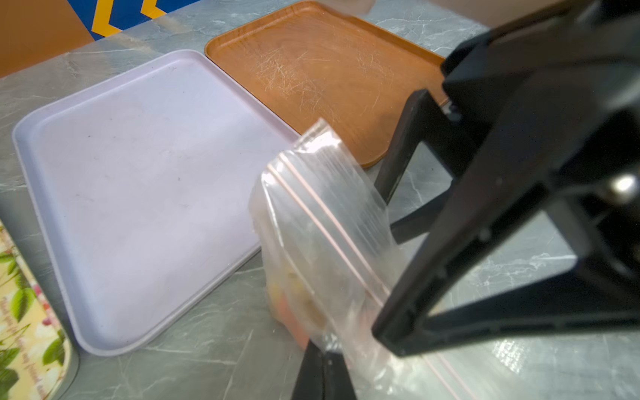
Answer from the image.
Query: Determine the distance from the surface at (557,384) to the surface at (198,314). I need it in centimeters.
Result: Straight line: 24.5 centimeters.
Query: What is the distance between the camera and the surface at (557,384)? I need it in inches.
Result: 6.2 inches from the camera.
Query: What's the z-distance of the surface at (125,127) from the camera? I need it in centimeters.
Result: That's 29.2 centimeters.
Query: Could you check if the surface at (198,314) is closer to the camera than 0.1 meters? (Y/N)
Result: N
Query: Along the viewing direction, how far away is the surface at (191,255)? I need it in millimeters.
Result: Looks like 207 millimeters.
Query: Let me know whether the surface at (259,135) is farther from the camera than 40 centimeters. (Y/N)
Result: N
